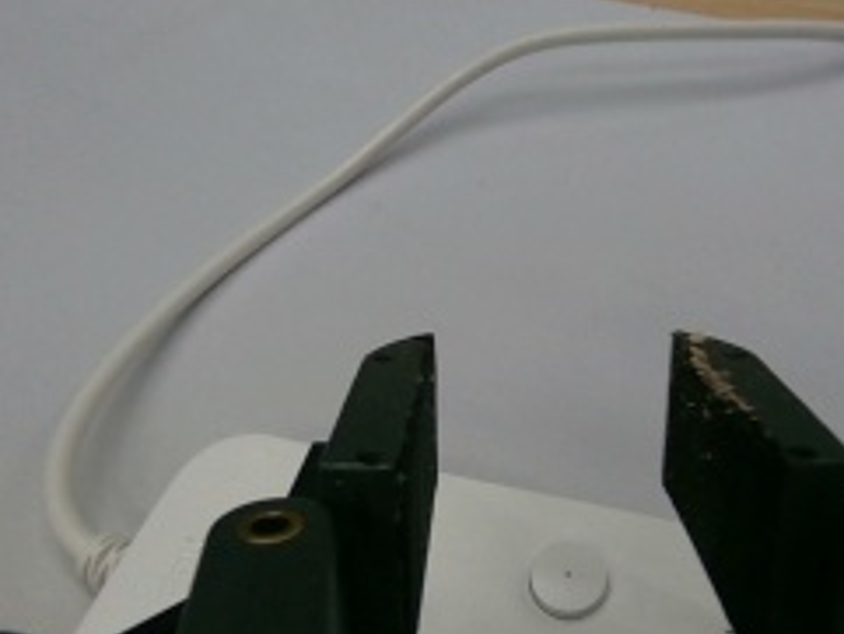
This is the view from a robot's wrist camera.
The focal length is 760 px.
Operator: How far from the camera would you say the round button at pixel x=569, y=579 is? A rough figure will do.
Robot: Around 142 mm.
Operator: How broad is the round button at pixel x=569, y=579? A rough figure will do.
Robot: I'd estimate 14 mm.
